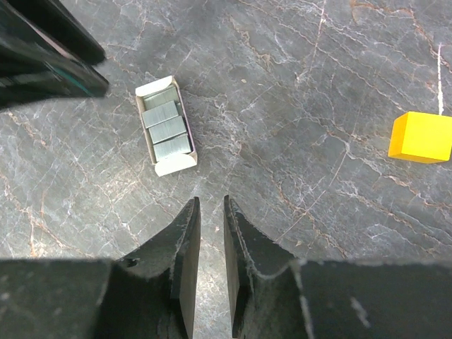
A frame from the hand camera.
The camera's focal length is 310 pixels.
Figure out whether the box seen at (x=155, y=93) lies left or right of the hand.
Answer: left
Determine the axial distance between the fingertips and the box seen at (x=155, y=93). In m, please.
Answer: 0.103
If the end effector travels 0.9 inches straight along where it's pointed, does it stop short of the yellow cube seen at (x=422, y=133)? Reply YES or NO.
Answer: YES
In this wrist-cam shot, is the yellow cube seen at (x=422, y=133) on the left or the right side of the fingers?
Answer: right
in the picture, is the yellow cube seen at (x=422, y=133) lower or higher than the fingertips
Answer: higher
